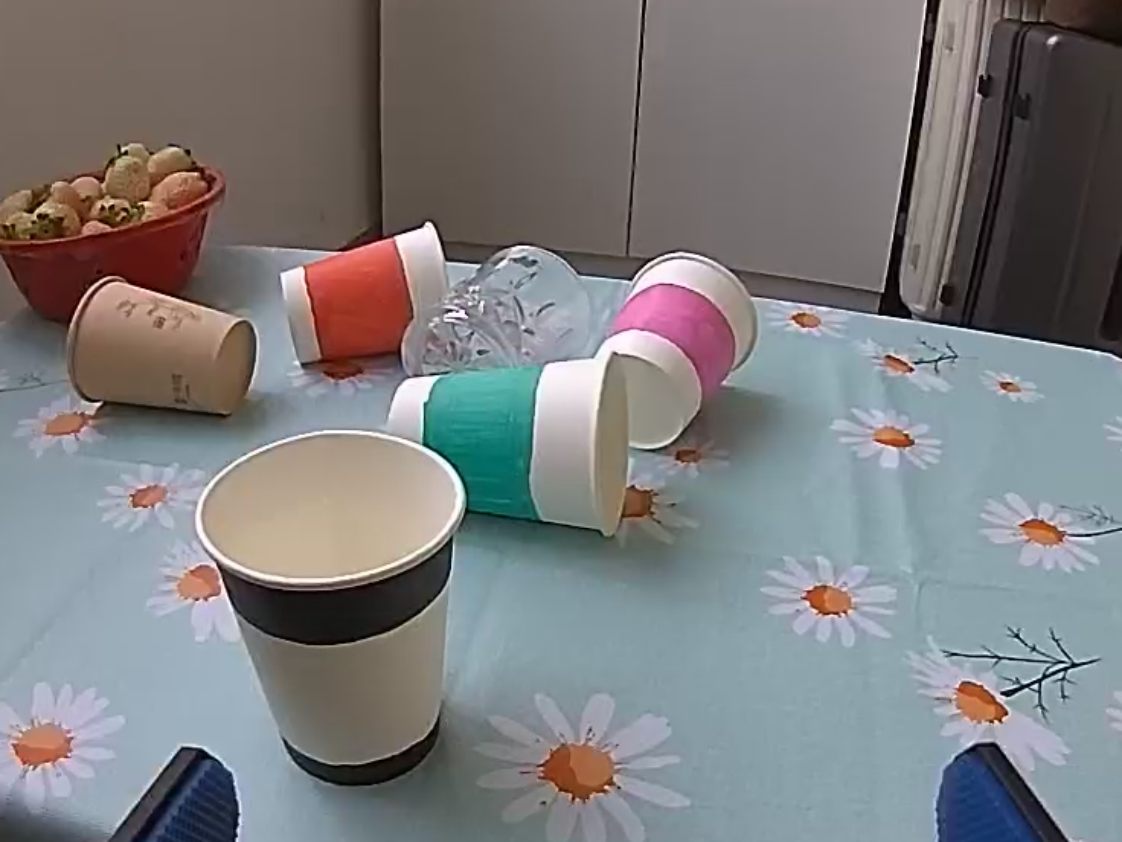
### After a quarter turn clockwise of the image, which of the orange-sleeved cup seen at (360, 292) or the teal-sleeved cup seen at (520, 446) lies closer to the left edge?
the teal-sleeved cup

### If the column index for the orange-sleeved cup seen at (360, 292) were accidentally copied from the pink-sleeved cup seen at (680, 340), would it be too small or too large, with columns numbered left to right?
too large

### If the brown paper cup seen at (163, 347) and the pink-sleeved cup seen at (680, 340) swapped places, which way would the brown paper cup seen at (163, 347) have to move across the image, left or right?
right

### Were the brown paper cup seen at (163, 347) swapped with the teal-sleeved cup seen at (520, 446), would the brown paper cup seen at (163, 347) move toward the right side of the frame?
yes

